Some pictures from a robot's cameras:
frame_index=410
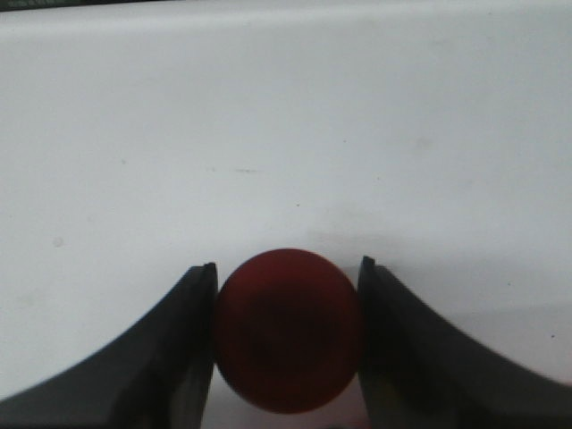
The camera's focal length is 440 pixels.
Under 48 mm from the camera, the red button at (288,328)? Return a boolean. false
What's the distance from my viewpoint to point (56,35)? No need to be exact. I'd estimate 198 mm.
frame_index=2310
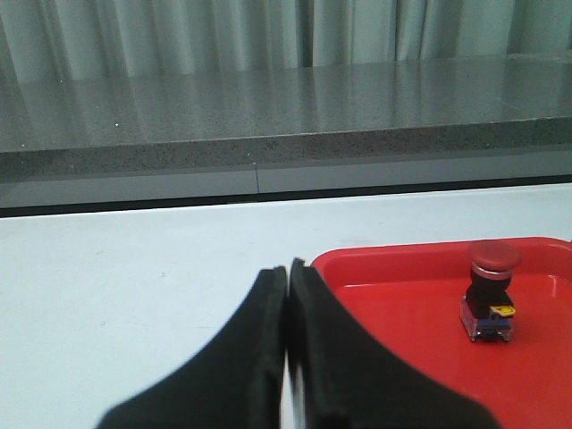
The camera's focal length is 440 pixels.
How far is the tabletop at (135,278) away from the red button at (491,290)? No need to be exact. Best guess: 342 mm.
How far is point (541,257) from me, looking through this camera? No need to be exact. Roughly 422 mm.
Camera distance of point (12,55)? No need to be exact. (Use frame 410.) It's about 195 mm away.
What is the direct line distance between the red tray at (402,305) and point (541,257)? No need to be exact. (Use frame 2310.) That's roughly 144 mm.
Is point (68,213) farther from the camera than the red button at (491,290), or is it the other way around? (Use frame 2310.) My answer is point (68,213).
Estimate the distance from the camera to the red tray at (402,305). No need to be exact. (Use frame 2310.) Around 400 mm.
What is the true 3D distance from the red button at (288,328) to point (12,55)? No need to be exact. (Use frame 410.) Just about 180 mm.
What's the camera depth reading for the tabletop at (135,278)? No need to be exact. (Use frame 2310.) It's roughly 469 mm from the lens.
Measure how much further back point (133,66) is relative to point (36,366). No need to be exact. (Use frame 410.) My estimate is 31 mm.
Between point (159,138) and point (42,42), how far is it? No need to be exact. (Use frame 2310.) About 672 mm apart.
